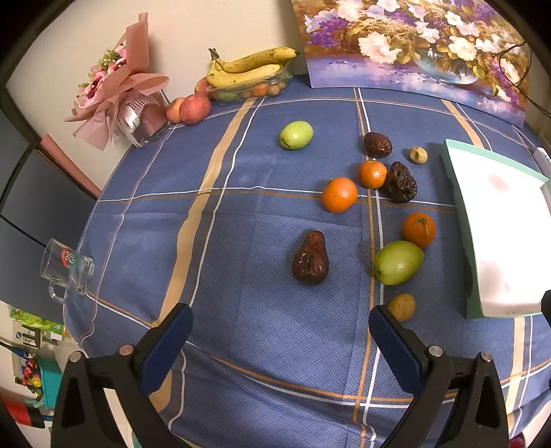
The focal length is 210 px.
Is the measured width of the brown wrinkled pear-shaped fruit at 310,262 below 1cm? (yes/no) No.
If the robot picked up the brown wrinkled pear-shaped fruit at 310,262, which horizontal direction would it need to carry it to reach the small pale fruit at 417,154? right
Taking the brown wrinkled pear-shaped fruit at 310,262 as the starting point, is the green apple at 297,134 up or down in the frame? up
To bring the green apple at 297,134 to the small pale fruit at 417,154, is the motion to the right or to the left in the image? right
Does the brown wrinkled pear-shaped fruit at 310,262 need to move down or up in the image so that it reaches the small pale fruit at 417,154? up
